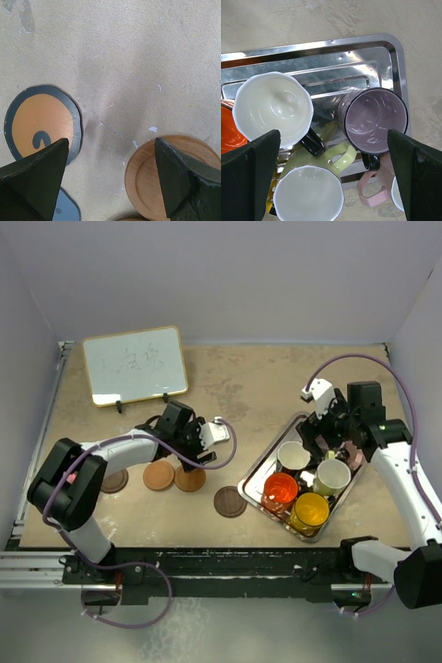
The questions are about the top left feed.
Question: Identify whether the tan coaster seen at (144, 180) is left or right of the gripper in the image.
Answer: Right

